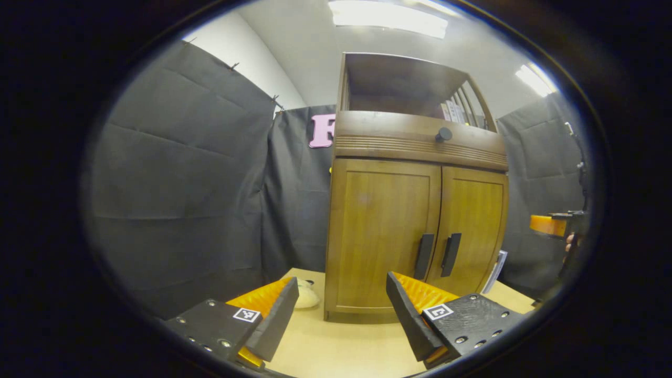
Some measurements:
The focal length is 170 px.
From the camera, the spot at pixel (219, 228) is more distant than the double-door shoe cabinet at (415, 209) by 0.427 metres.
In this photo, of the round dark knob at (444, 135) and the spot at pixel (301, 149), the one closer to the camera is the round dark knob at (444, 135).
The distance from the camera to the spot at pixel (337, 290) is 0.376 metres.
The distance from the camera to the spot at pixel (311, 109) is 1.191 metres.
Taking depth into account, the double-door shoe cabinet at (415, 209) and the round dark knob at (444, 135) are 0.229 metres apart.
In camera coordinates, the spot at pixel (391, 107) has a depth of 0.635 metres.
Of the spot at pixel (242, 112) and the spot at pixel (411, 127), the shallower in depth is the spot at pixel (411, 127).
